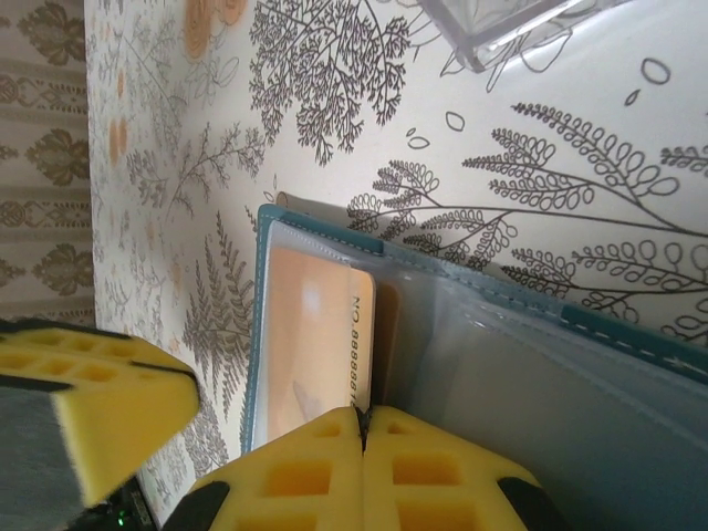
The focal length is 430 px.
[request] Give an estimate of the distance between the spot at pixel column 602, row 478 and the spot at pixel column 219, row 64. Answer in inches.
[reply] 7.3 in.
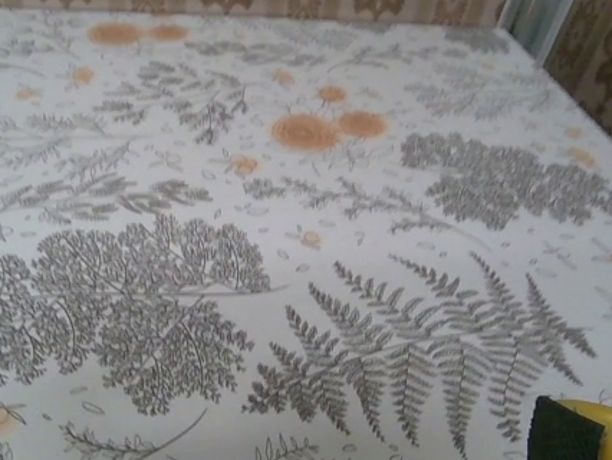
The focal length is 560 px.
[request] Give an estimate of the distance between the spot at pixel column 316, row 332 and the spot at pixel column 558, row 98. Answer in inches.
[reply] 11.8 in.
